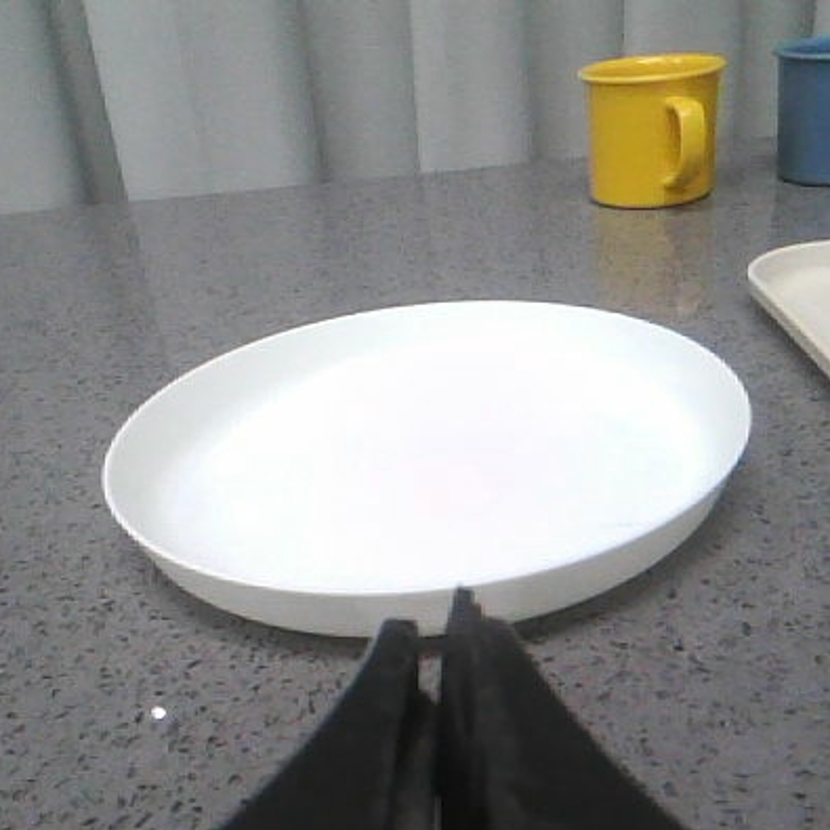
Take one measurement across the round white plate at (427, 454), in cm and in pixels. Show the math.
True span ~ 16.9 cm
Opposite edges: (112, 515), (750, 421)
Span in the image = sqrt((750 - 112)**2 + (515 - 421)**2) = 645 px
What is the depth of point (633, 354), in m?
0.347
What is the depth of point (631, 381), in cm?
34.1
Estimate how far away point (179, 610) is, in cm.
26.3
